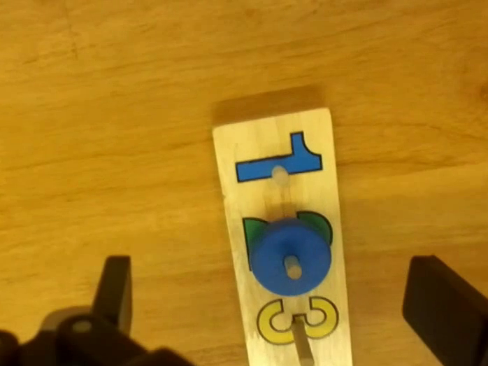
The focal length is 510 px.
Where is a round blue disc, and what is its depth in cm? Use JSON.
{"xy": [292, 238], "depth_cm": 24.3}
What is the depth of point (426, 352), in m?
0.276
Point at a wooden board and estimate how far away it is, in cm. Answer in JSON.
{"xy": [264, 199], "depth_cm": 24.8}
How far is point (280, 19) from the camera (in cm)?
22.7
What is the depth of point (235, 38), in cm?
23.1
